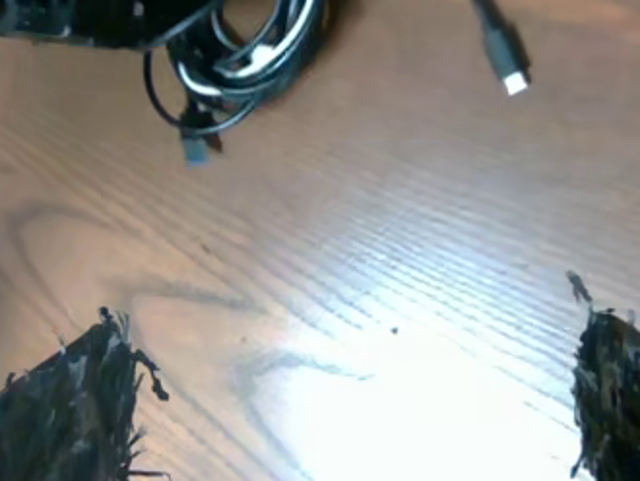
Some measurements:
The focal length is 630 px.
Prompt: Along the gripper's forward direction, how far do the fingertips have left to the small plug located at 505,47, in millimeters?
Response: 198

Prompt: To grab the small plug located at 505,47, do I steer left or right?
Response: right

